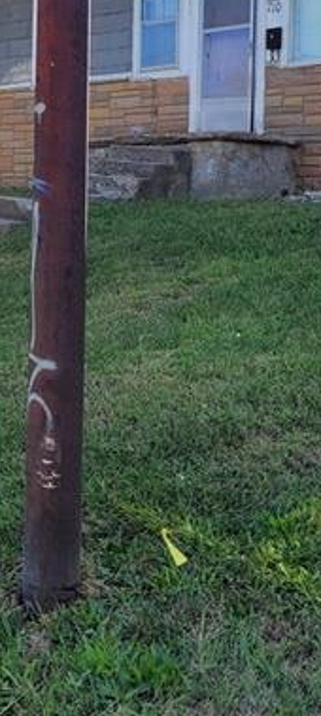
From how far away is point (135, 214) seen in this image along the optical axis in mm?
8659

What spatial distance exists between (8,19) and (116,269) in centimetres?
698

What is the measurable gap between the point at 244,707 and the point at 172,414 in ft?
5.71

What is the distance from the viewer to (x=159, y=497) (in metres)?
3.62

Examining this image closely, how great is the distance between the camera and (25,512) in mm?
3187

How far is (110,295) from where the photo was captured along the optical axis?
20.6ft

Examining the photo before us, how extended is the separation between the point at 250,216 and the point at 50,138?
16.5 ft

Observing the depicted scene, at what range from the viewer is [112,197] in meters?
9.82

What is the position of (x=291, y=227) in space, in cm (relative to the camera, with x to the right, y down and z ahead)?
(94, -94, 737)

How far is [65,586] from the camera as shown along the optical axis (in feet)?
10.2

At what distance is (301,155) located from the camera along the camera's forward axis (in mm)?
10265

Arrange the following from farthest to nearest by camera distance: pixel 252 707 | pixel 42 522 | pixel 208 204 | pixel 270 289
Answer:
1. pixel 208 204
2. pixel 270 289
3. pixel 42 522
4. pixel 252 707

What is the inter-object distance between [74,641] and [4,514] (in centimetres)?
75

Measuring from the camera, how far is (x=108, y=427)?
4203 millimetres

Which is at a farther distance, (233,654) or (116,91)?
(116,91)

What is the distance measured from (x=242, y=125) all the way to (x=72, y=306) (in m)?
8.12

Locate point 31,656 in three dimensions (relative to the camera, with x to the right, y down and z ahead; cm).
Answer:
(-35, 80, 287)

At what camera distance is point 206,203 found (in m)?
9.00

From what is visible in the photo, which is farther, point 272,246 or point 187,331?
point 272,246

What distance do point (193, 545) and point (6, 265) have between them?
4690 millimetres

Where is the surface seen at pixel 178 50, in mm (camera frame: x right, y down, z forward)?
(203, -3421, 11187)

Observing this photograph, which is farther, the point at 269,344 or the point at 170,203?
the point at 170,203

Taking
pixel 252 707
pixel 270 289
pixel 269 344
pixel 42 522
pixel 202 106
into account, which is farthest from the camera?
pixel 202 106
